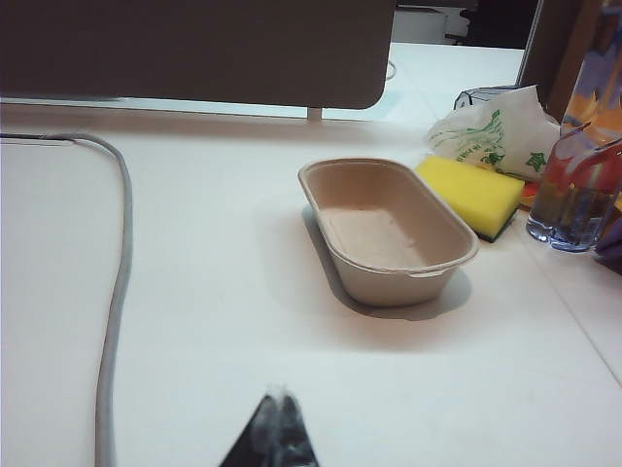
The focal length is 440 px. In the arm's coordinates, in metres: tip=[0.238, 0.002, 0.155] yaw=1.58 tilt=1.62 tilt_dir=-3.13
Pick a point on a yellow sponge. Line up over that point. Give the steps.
Yellow sponge: pixel (471, 195)
Where the gripper would land: below the picture
Offset right in the picture ≈ 0.144 m
Offset up in the picture ≈ 0.313 m
Picture right, in the arm's axes = (cos(yaw), sin(yaw)) = (cos(1.58), sin(1.58)) = (-0.009, 1.000)
Picture up, in the arm's axes = (-sin(yaw), cos(yaw)) = (-1.000, -0.009)
Move = offset right * picture right + offset up * picture up = 0.144 * (-0.009, 1.000) + 0.313 * (-1.000, -0.009) = (-0.314, 0.141) m
Goal = tip + move = (0.238, 0.002) + (-0.314, 0.141) = (-0.076, 0.143) m
Distance to move = sqrt((-0.314)^2 + 0.141^2) = 0.344 m
Already lined up (within 0.02 m)? 0.344 >= 0.02, so no
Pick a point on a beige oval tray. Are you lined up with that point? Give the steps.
Beige oval tray: pixel (389, 229)
Where the gripper would land: below the picture
Offset right in the picture ≈ 0.068 m
Offset up in the picture ≈ 0.299 m
Picture right, in the arm's axes = (cos(yaw), sin(yaw)) = (cos(1.58), sin(1.58)) = (-0.009, 1.000)
Picture up, in the arm's axes = (-sin(yaw), cos(yaw)) = (-1.000, -0.009)
Move = offset right * picture right + offset up * picture up = 0.068 * (-0.009, 1.000) + 0.299 * (-1.000, -0.009) = (-0.300, 0.065) m
Goal = tip + move = (0.238, 0.002) + (-0.300, 0.065) = (-0.062, 0.067) m
Distance to move = sqrt((-0.300)^2 + 0.065^2) = 0.307 m
Lined up (within 0.02 m)? 0.307 >= 0.02, so no
